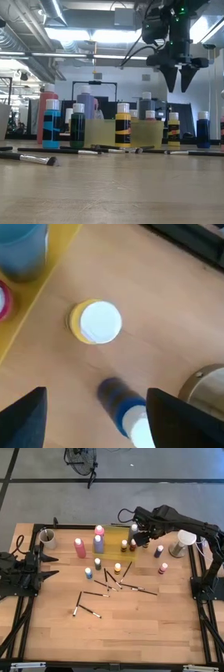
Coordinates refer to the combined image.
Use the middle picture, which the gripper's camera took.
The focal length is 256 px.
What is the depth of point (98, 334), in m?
0.163
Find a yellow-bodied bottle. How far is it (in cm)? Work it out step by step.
Pixel: (94, 322)
Opposite edges: (94, 299), (94, 344)
Size in pixels = 344 − 299 = 45 px
True size ≈ 2.8 cm
Depth = focal length × true size / size in pixels = 256 × 2.8 / 45 = 15.9 cm
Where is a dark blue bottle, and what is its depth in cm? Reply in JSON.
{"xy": [127, 417], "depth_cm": 19.1}
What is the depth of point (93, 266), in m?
0.253
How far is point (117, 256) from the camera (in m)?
0.253
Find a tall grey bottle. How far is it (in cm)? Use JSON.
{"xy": [8, 243], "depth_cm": 11.6}
